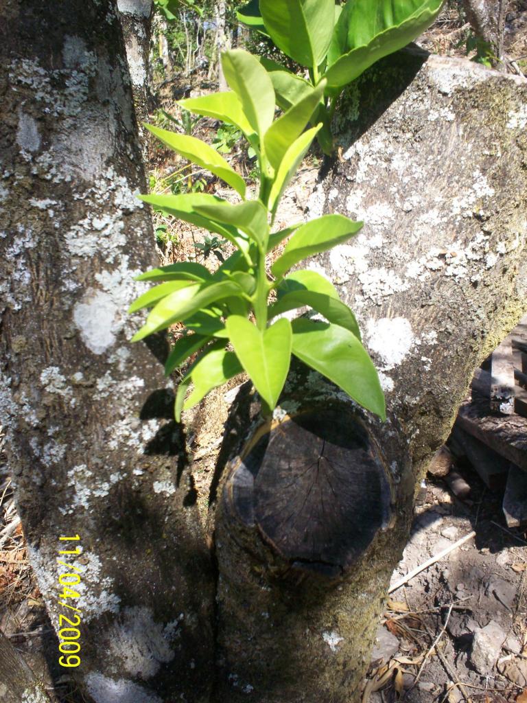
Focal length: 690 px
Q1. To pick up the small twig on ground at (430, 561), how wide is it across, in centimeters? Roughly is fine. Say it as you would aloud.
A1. one centimetre

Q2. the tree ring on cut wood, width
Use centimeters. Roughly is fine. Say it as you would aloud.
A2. ten centimetres

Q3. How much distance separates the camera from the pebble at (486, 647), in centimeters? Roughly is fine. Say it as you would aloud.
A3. seventy-six centimetres

